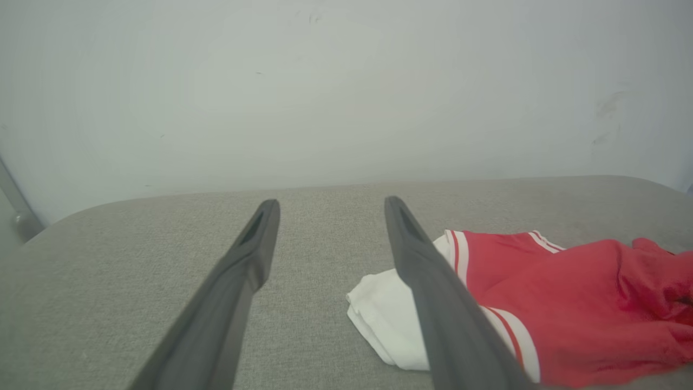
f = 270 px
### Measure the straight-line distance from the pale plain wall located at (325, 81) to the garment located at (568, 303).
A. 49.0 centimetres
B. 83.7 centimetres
A. 49.0 centimetres

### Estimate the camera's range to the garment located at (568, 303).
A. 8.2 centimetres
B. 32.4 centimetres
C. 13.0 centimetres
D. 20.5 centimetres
D. 20.5 centimetres

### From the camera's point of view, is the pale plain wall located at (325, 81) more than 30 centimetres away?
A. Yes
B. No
A. Yes

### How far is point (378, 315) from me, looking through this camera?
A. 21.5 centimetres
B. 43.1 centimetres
A. 21.5 centimetres

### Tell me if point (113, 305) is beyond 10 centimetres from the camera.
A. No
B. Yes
B. Yes

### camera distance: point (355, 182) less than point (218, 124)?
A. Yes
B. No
B. No

